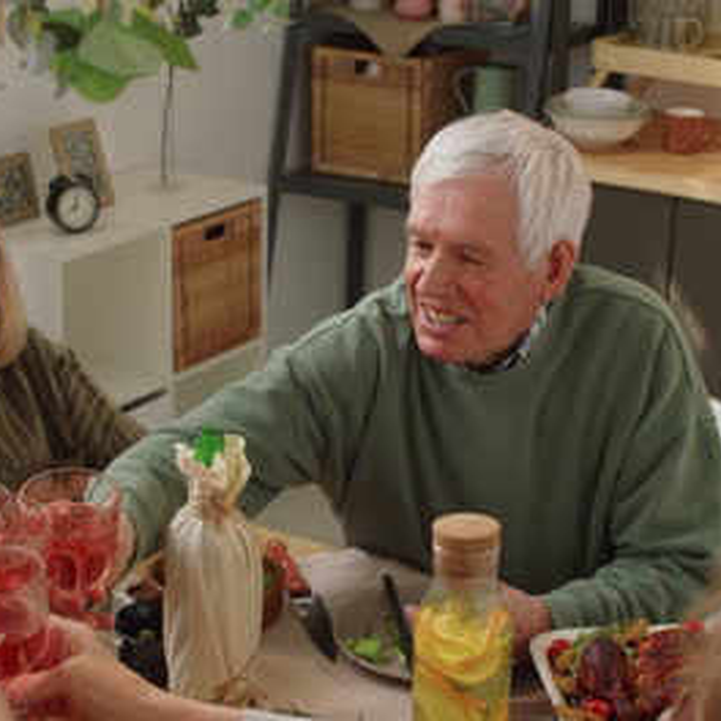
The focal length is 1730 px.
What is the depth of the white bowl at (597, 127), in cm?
395.5
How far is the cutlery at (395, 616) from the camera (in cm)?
182.8
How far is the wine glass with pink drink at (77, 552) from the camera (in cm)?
160.6
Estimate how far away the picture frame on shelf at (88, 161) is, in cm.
388.7
